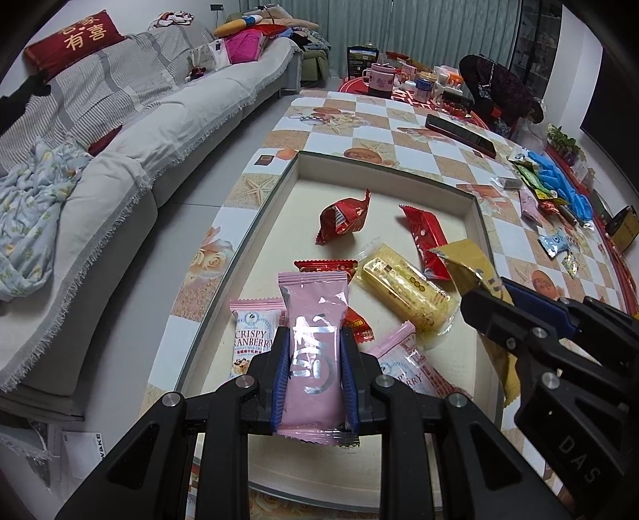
1. Depth to pixel 431,405, please. [mm]
68 mm
2. i need the depth for pixel 318,473
[mm]
120 mm
3. Looking at this photo, is pixel 246,277 or pixel 481,278 farther from where the picture was taken?
pixel 246,277
4. Is it pixel 255,257 or pixel 207,125 that's closer to the camera?
pixel 255,257
5. In this image, is pixel 405,246 over 90 mm away from the camera? Return a boolean.
true
6. How far would I have to move to get from pixel 246,277 to pixel 255,257 in a straight line? [mm]
20 mm
7. Distance, pixel 481,278 to pixel 431,405? [mm]
69 mm
